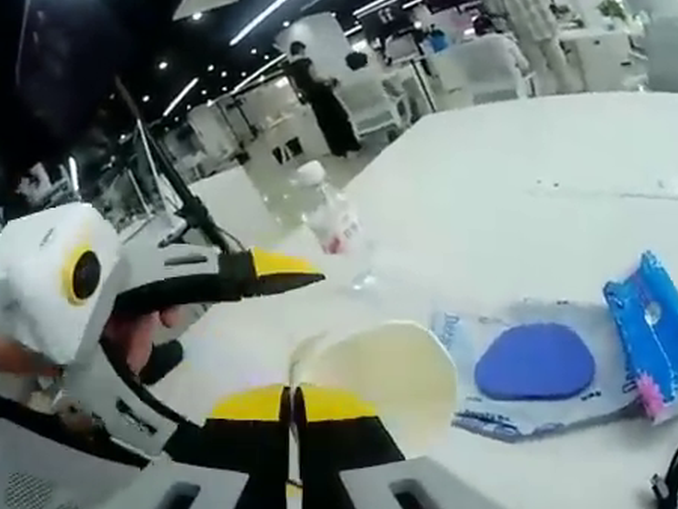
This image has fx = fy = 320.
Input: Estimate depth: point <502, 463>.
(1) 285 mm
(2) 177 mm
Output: (2) 177 mm
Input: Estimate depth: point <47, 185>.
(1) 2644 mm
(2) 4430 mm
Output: (1) 2644 mm
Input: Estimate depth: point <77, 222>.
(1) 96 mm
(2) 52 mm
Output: (1) 96 mm
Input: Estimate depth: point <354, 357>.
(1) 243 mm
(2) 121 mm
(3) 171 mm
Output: (2) 121 mm
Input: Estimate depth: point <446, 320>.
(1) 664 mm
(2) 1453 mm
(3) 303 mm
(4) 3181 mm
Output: (3) 303 mm
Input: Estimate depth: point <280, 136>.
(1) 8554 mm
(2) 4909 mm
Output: (2) 4909 mm
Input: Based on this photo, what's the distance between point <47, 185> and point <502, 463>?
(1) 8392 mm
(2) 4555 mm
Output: (2) 4555 mm
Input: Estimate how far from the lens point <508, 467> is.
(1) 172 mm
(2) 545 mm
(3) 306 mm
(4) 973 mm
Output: (1) 172 mm
